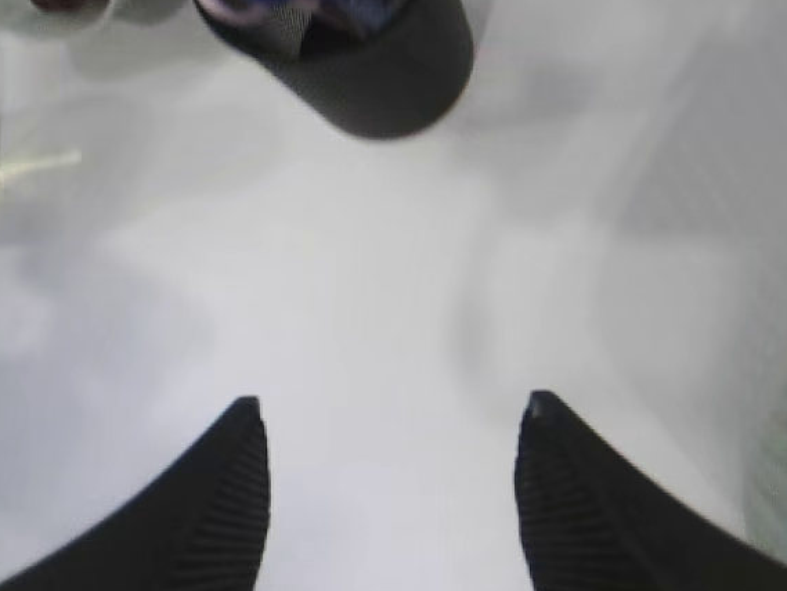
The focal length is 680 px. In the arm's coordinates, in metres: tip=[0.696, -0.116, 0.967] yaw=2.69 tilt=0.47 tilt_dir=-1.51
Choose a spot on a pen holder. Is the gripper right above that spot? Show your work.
Pen holder: at (383, 87)
Where the gripper would land: (478, 319)
Error right in the image ~ -0.028 m
Error up in the image ~ 0.088 m
Image right, in the arm's axes = (cos(yaw), sin(yaw)) = (cos(2.69), sin(2.69)) = (-0.900, 0.436)
Image up, in the arm's axes = (-sin(yaw), cos(yaw)) = (-0.436, -0.900)
Move = error right * image right + error up * image up = -0.028 * (-0.900, 0.436) + 0.088 * (-0.436, -0.900) = (-0.013, -0.091) m
New position = tip + move = (0.696, -0.116) + (-0.013, -0.091) = (0.683, -0.207) m
Distance to move = sqrt((-0.013)**2 + (-0.091)**2) = 0.092 m
Lined up (within 0.02 m)? 0.092 >= 0.02, so no
